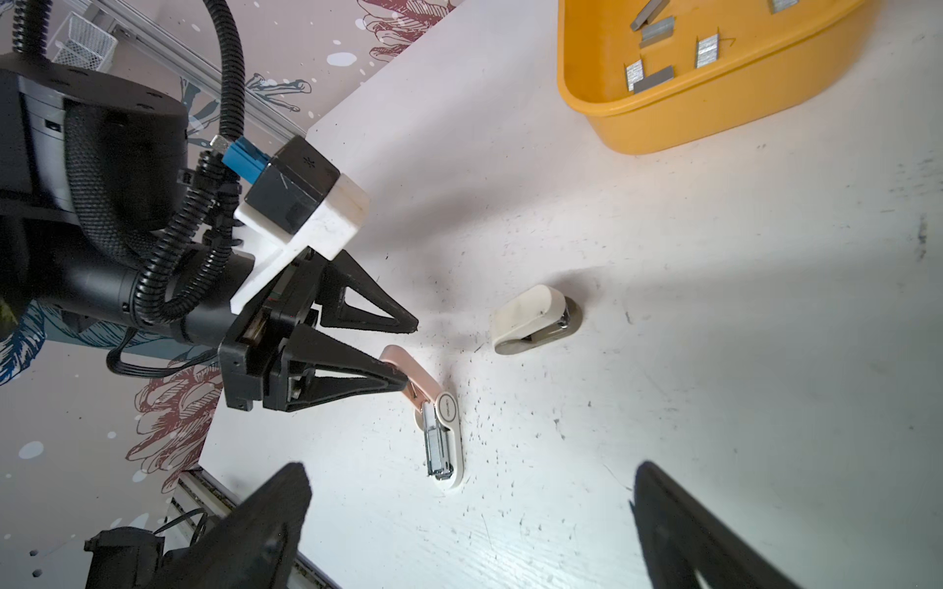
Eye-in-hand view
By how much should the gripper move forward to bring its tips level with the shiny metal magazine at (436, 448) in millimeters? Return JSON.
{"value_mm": 117}

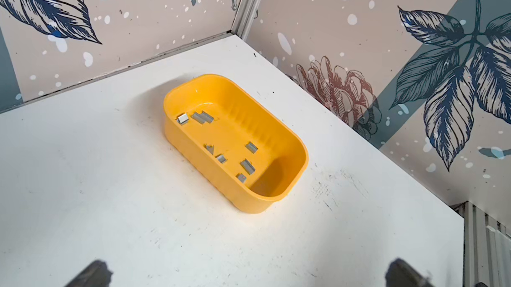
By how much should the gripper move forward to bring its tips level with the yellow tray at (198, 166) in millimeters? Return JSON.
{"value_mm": 304}

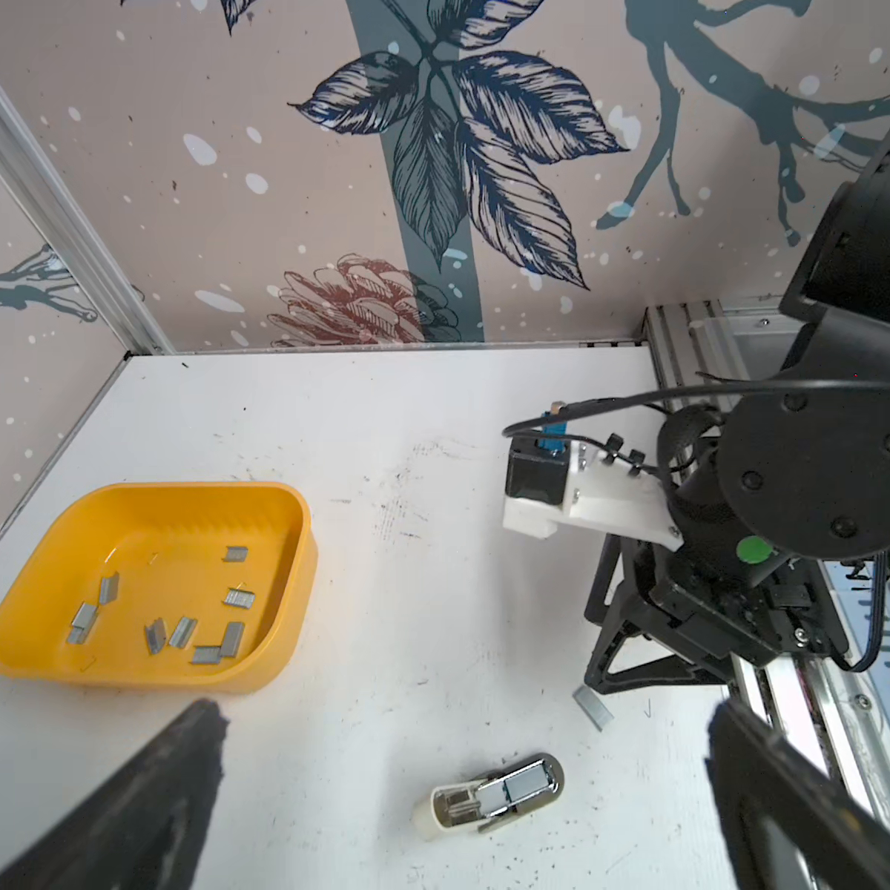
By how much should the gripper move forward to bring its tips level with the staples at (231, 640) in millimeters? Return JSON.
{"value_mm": 250}

